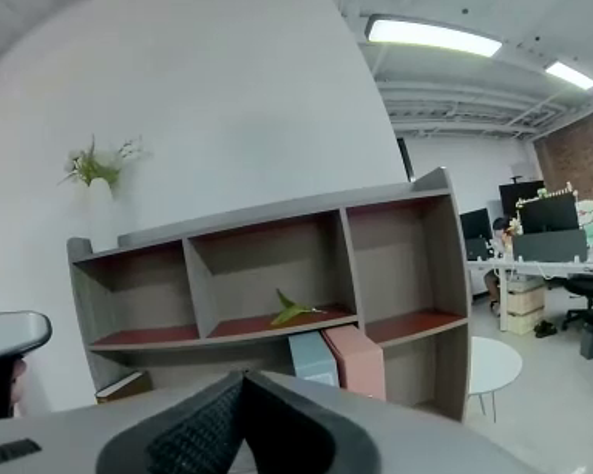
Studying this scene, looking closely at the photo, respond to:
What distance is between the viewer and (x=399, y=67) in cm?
213.1

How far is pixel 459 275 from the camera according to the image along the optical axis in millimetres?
477

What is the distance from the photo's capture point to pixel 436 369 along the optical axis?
55.9 cm

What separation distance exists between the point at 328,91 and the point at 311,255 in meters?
0.47

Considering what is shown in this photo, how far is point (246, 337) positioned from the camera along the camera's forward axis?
0.41m

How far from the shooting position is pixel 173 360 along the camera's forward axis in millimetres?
509

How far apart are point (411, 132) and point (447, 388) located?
3.78 meters

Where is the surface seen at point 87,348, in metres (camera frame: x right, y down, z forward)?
(-0.475, 0.254, 0.365)

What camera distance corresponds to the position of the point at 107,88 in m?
0.58

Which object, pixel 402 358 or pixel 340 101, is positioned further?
pixel 340 101

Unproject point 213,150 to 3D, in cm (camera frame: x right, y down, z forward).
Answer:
(-21.4, -23.7, 58.5)

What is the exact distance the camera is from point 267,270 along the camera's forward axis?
1.830 feet

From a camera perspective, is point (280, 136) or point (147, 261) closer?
point (147, 261)

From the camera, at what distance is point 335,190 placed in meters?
0.60

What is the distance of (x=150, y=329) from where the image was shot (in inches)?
19.75

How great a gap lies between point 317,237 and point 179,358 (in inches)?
18.93

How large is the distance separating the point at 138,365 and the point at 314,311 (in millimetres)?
513

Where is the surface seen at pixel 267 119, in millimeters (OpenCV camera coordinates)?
(-69, -321, 606)

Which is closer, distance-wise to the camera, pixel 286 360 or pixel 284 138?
pixel 286 360

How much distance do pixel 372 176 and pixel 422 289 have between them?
1.042 ft

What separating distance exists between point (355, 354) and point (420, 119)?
3946 mm
